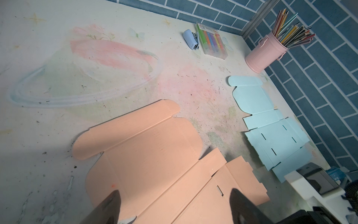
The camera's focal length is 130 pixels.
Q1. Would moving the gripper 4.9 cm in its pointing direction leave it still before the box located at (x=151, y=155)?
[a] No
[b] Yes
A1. [b] Yes

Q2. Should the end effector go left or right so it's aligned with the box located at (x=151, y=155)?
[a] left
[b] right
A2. [a] left

